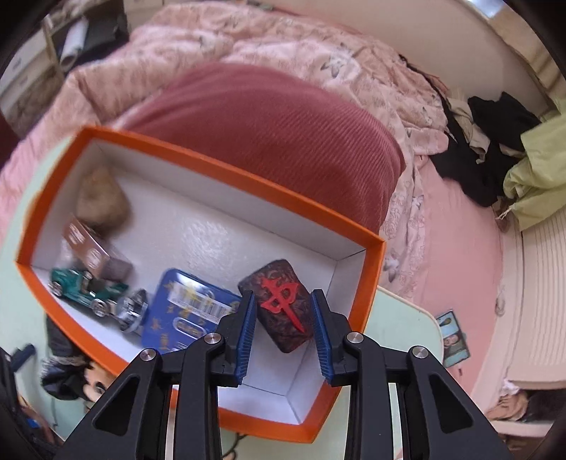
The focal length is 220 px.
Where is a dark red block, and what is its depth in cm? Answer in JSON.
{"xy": [279, 283], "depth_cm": 13.8}
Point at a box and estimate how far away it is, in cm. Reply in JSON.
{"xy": [198, 166], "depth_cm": 12.0}
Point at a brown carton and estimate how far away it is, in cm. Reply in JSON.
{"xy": [95, 251], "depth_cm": 10.7}
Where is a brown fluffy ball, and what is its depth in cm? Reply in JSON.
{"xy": [100, 205], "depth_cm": 12.3}
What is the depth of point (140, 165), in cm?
13.4
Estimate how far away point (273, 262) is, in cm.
14.3
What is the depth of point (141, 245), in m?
0.143
